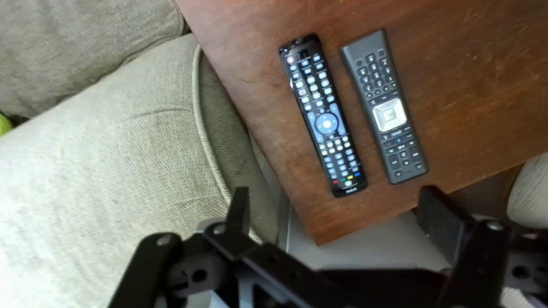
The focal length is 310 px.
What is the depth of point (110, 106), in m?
0.35
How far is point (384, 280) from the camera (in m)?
0.09
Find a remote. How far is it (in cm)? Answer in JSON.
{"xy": [301, 54], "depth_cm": 35.7}
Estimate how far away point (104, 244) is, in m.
0.33
